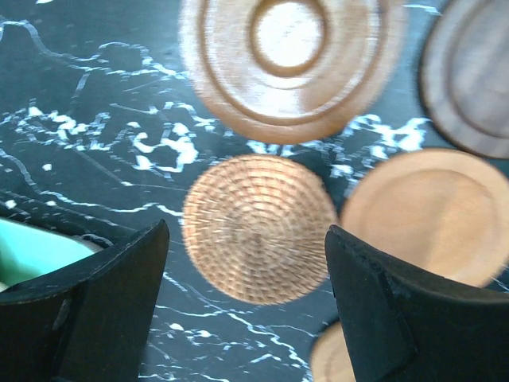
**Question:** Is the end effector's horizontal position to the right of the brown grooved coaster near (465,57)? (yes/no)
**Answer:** no

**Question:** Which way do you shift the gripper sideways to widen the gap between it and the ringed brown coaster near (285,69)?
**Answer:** left

